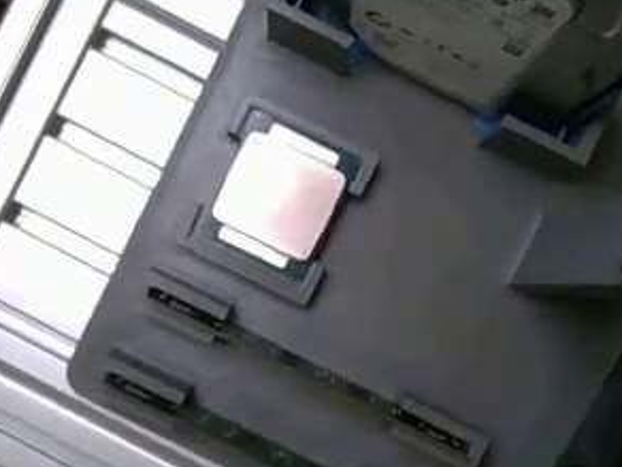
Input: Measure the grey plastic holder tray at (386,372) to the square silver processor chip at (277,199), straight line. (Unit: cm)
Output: 8.1
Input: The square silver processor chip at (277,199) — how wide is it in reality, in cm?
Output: 4.2
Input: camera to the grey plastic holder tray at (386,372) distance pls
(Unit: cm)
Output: 33.5
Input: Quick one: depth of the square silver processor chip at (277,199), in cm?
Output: 32.0
